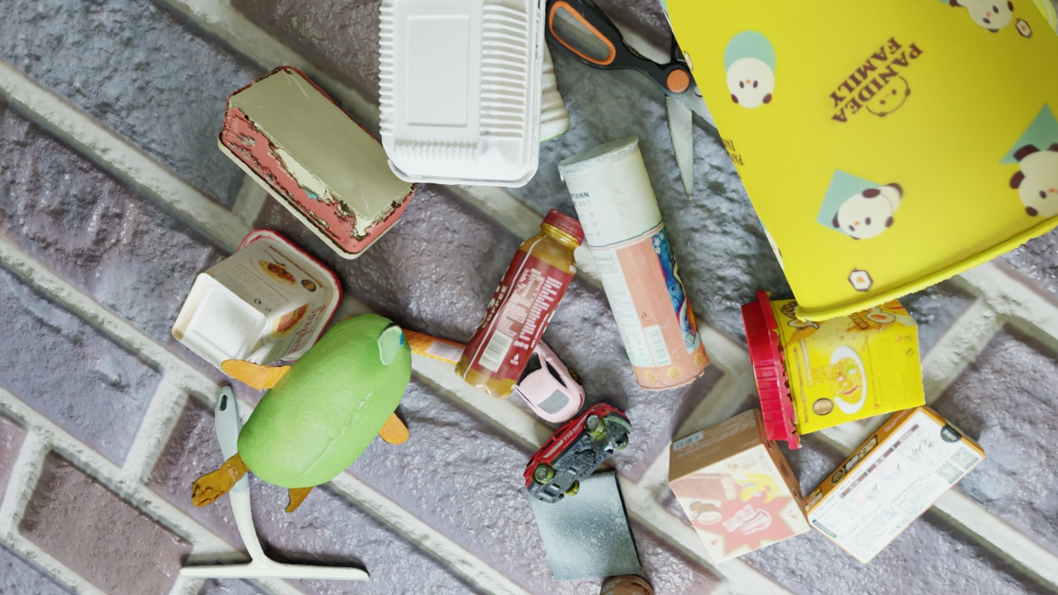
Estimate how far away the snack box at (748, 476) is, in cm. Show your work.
Endpoints: (709, 426), (761, 548)
Physical size ≈ 12.2 cm
Size in the image = sqrt((761 - 709)^2 + (548 - 426)^2) = 133 px
Focal length ≈ 760 px
Depth = focal length * physical size / size in the image = 760 * 12.2 / 133 = 69.7 cm
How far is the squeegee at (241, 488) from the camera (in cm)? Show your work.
Endpoints: (230, 386), (230, 578)
Physical size ≈ 21.5 cm
Size in the image = 578 - 386 = 192 px
Depth = focal length * physical size / size in the image = 760 * 21.5 / 192 = 85.1 cm
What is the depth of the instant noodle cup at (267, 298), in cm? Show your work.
Endpoints: (299, 248), (214, 367)
Physical size ≈ 14.1 cm
Size in the image = sqrt((299 - 214)^2 + (367 - 248)^2) = 146 px
Depth = focal length * physical size / size in the image = 760 * 14.1 / 146 = 73.4 cm
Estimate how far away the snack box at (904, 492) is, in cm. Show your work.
Endpoints: (828, 538), (952, 424)
Physical size ≈ 15.5 cm
Size in the image = sqrt((952 - 828)^2 + (538 - 424)^2) = 168 px
Depth = focal length * physical size / size in the image = 760 * 15.5 / 168 = 70.1 cm
